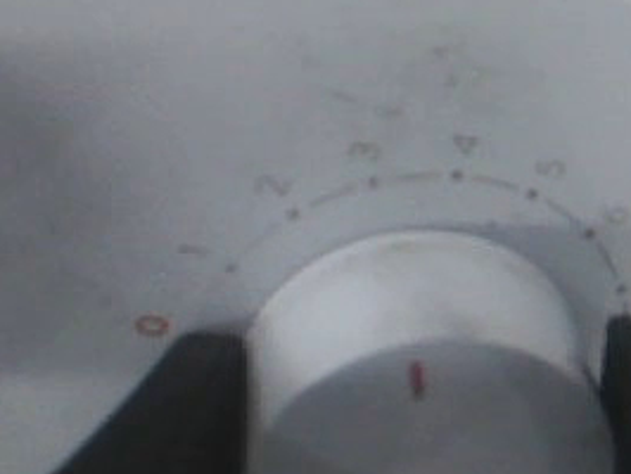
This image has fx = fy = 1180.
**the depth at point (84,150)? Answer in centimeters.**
About 11.2 centimeters.

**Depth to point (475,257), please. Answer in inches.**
About 4.6 inches.

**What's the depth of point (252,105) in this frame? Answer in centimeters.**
About 11.2 centimeters.

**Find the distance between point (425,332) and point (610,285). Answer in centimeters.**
About 2.9 centimeters.

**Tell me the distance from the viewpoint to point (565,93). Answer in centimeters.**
About 11.4 centimeters.

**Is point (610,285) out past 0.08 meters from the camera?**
Yep.

